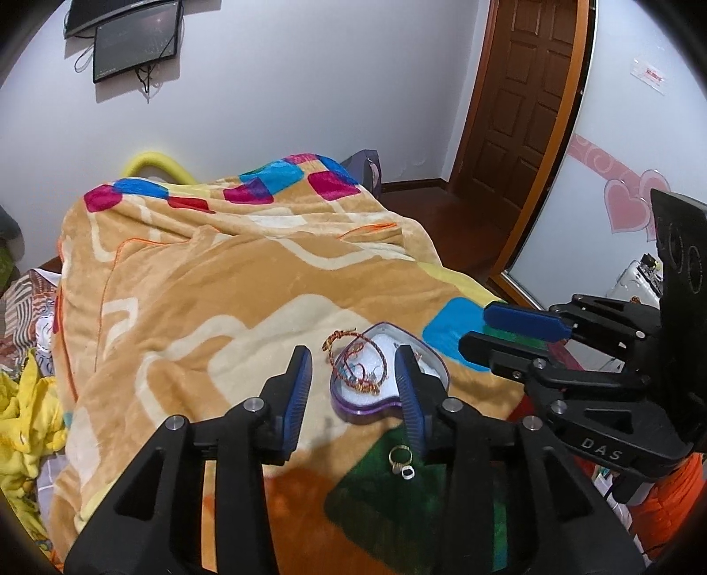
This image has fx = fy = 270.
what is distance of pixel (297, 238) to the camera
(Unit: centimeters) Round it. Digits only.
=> 38
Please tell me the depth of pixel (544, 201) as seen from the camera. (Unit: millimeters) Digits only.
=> 915
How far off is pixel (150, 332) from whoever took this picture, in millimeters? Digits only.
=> 236
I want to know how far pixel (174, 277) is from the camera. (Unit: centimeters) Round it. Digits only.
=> 28
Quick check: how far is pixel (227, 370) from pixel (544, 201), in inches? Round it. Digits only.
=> 49
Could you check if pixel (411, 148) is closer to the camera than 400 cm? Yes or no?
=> yes
